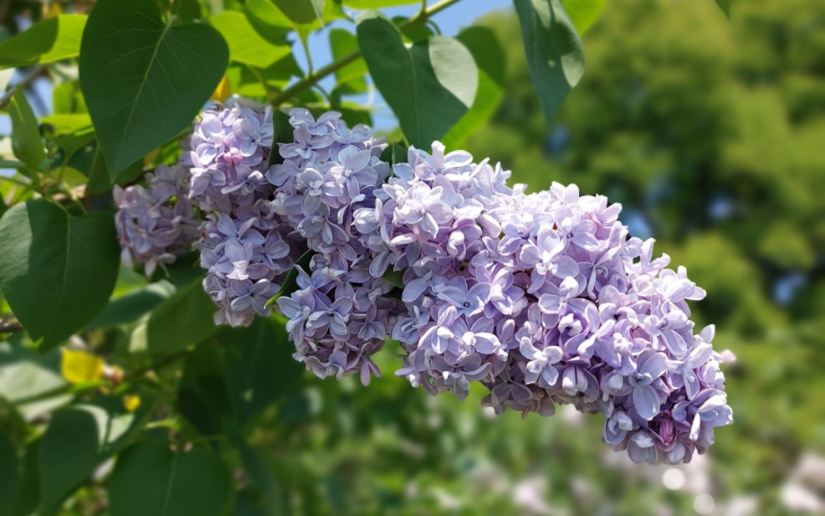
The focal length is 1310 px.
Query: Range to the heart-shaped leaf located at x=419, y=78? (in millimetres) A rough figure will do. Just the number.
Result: 466
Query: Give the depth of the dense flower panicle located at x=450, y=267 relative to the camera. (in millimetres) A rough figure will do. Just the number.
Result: 402
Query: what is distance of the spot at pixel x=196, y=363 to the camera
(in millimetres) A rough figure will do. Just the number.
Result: 618
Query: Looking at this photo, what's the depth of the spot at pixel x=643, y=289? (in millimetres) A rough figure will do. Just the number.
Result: 394
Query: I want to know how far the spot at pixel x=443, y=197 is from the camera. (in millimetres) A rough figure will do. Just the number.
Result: 397
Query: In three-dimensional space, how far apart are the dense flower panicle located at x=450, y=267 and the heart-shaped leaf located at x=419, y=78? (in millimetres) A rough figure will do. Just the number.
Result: 93
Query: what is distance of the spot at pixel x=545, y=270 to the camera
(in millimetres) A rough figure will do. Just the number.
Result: 391
